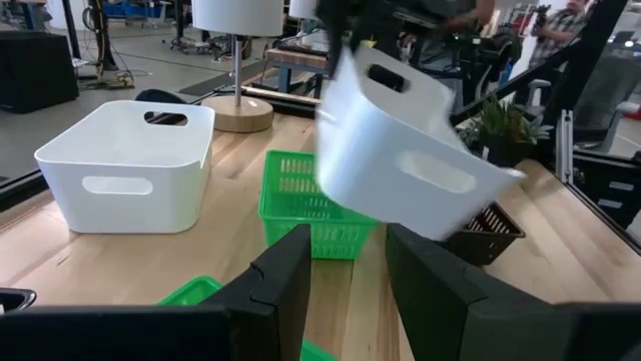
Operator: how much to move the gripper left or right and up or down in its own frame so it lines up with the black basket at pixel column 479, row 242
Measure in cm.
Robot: right by 14.8 centimetres, down by 11.3 centimetres
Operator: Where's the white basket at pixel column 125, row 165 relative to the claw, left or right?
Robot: left
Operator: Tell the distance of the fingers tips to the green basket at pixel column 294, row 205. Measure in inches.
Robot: about 12.1 inches
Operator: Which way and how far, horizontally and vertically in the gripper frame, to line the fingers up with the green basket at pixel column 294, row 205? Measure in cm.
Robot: left by 4.7 centimetres, down by 11.2 centimetres
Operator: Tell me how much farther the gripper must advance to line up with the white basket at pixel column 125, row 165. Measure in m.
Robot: about 0.176 metres
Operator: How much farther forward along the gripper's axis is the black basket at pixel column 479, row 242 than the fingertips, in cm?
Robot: about 19.2 centimetres
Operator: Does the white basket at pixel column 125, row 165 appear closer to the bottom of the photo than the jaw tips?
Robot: no
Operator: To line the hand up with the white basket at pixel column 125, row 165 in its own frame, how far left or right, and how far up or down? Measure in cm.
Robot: left by 18.6 centimetres, down by 2.8 centimetres
